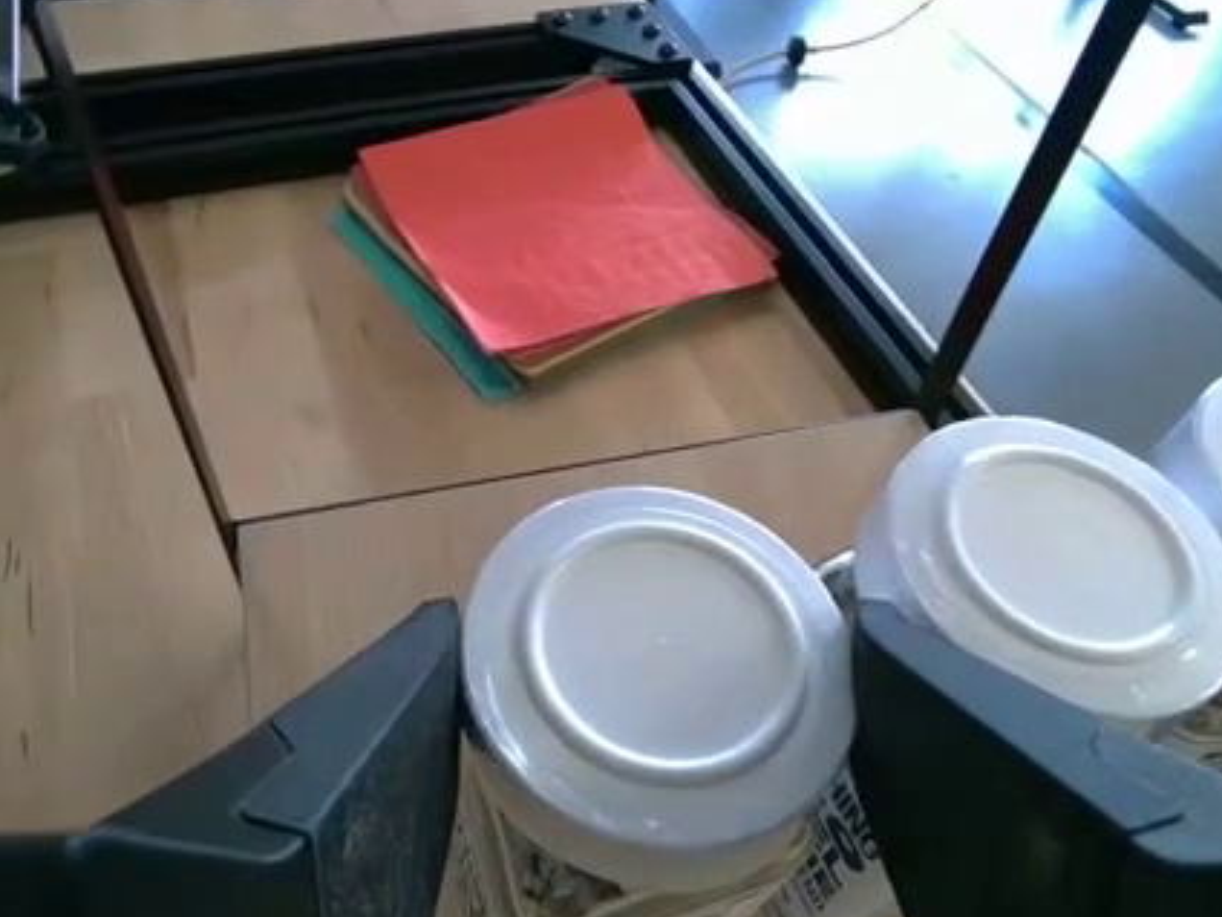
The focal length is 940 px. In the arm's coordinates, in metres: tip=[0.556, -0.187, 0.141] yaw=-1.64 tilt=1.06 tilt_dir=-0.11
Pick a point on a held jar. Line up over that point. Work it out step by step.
Held jar: pixel (655, 638)
Spot straight below the gripper: (658, 643)
Error right in the image ~ -0.002 m
Error up in the image ~ -0.003 m
Image right, in the arm's axes = (cos(yaw), sin(yaw)) = (cos(-1.64), sin(-1.64)) = (-0.069, -0.998)
Image up, in the arm's axes = (-sin(yaw), cos(yaw)) = (0.998, -0.069)
Move = error right * image right + error up * image up = -0.002 * (-0.069, -0.998) + (-0.003) * (0.998, -0.069) = (-0.003, 0.002) m
Target = tip + move = (0.556, -0.187) + (-0.003, 0.002) = (0.553, -0.185) m
Distance to move = sqrt((-0.003)**2 + 0.002**2) = 0.004 m
Already lined up (within 0.02 m)? 0.004 < 0.02, so yes
